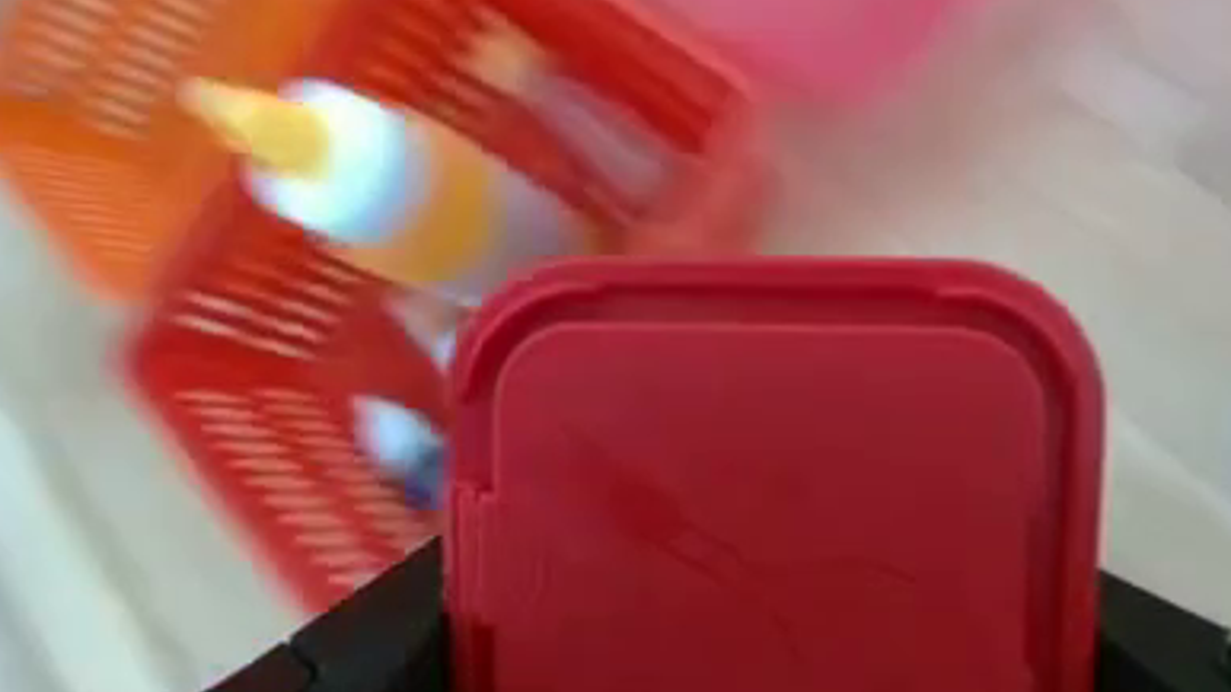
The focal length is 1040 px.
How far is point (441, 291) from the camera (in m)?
0.220
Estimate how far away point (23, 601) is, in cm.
35.7
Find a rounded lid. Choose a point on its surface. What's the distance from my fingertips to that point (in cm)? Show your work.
Where the fingertips would meet: pixel (718, 553), depth ≈ 10.9 cm
Rounded lid: pixel (779, 562), depth ≈ 7.3 cm
Ahead = object depth - fingertip depth = 7.3 - 10.9 = -3.6 cm
Right of the fingertips ≈ 0.1 cm
Down from the fingertips ≈ -0.5 cm
Distance = √(ahead² + right² + down²) = √((-3.6)² + 0.1² + (-0.5)²) = 3.6 cm
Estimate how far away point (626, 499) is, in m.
0.074
